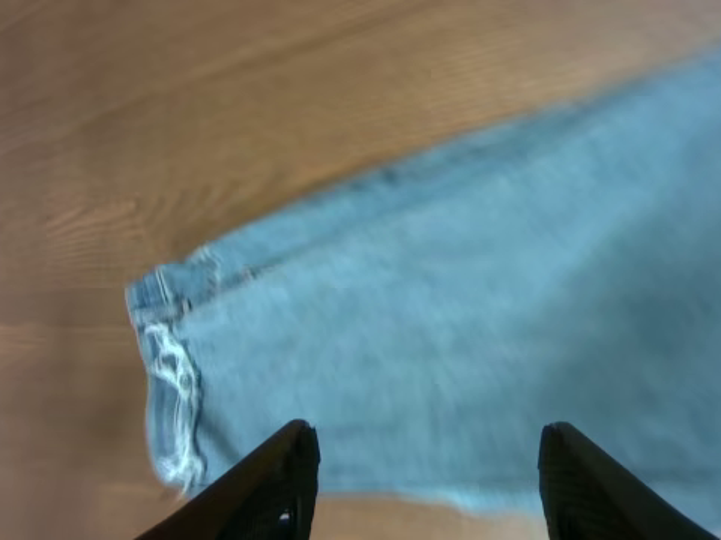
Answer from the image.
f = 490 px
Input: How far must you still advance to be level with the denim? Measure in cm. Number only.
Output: 17.4
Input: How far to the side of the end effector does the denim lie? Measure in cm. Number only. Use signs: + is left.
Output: -10.4
